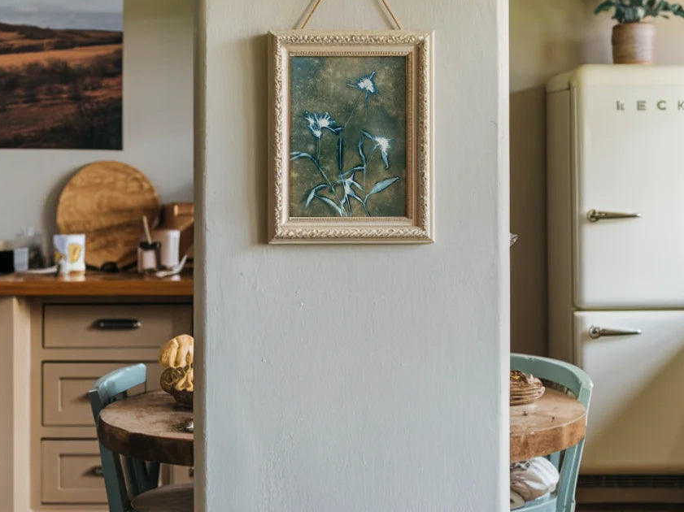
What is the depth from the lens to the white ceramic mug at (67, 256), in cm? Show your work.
Edges: (68, 234), (68, 273)
Actual span parallel to the image plane: about 16.2 cm
Span in pixels = 273 - 234 = 39 px
Focal length: about 940 px
Depth = focal length * actual span / span in pixels = 940 * 16.2 / 39 = 390.5 cm
